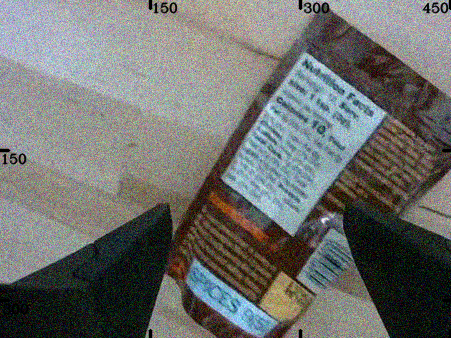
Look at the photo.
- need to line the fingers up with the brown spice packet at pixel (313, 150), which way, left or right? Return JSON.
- {"answer": "right"}
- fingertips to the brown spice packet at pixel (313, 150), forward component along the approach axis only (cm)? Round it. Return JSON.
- {"answer_cm": 2}
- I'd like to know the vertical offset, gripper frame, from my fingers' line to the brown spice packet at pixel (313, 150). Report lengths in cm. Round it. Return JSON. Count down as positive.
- {"down_cm": -2}
